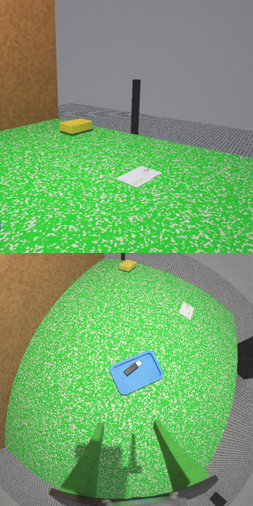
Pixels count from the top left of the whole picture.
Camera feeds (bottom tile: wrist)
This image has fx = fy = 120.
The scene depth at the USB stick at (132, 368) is 309 mm.
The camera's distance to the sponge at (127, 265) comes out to 351 mm.
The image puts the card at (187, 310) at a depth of 363 mm.
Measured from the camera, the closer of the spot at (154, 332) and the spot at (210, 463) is the spot at (154, 332).
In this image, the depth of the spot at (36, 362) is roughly 310 mm.
